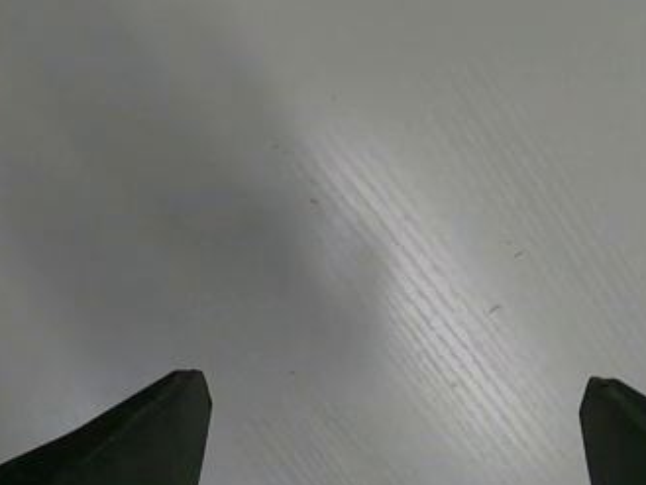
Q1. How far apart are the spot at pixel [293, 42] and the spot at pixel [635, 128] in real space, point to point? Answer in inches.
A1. 6.0 inches

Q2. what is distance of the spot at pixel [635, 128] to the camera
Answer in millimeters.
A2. 333 millimeters

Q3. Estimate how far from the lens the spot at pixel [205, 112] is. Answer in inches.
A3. 12.9 inches

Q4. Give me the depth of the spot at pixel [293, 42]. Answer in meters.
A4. 0.328 meters

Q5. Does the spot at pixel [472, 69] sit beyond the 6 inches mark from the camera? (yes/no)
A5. yes

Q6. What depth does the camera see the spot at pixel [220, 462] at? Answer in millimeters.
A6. 333 millimeters

